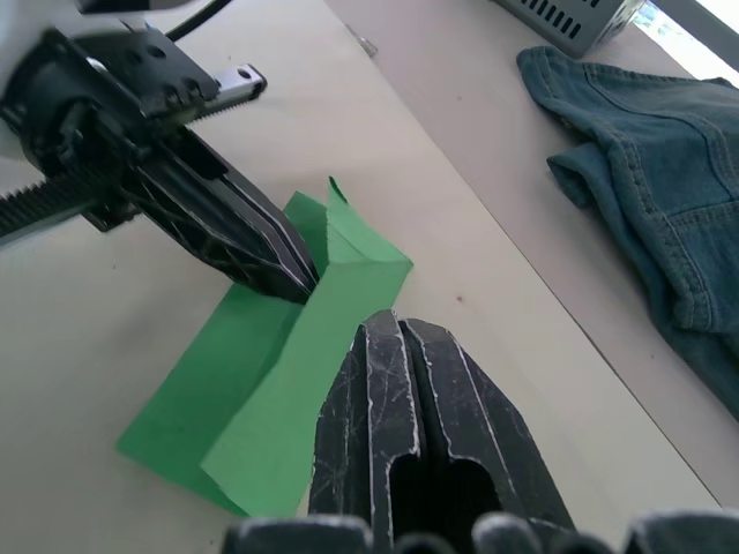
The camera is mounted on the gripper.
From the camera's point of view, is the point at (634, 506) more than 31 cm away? Nope
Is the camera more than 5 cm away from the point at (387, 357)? Yep
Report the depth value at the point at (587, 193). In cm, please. Looks like 33.8 cm.
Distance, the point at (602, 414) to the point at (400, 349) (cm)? Roughly 21.7 cm.
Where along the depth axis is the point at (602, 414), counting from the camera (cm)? It's about 24.5 cm away.
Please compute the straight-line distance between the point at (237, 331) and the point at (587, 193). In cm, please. Somewhere around 27.7 cm.
